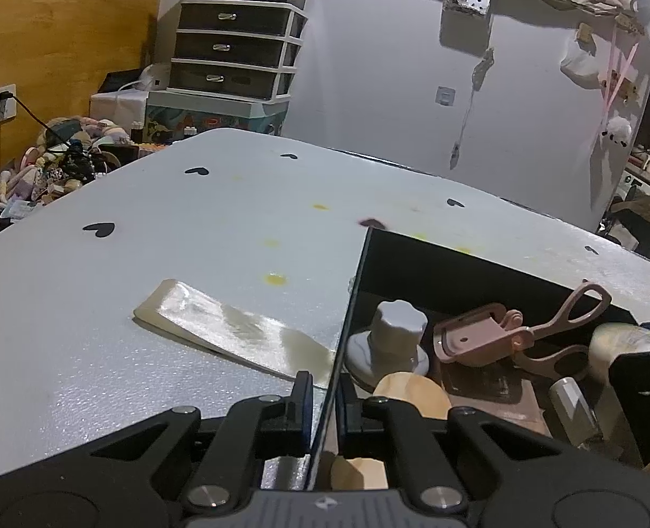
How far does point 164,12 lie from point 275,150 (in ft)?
3.252

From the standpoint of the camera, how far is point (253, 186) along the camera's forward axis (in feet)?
1.416

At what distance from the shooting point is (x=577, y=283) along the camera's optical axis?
15.84 inches

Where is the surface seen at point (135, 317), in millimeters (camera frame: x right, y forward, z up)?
(-110, 211, -30)

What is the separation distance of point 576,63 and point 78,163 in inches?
53.01

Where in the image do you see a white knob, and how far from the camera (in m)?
[392,332], 0.199 m

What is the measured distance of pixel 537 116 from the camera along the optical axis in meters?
1.021

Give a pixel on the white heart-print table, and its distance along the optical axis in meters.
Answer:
[115,274], 0.241 meters

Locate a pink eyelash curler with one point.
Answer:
(511, 332)

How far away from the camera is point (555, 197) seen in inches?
43.77

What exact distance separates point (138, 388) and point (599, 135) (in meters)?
1.342

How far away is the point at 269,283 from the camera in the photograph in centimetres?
27.3

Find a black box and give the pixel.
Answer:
(432, 269)

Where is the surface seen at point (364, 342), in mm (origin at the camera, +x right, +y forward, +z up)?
(22, 214, -43)

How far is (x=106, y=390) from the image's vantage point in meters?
0.160

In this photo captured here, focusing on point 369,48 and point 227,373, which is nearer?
point 227,373

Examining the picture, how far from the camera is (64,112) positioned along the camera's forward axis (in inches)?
33.92

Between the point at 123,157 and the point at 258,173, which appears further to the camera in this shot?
the point at 123,157

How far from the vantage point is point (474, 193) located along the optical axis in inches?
23.93

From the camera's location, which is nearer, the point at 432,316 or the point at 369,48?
the point at 432,316

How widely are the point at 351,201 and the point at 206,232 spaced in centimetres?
18.7
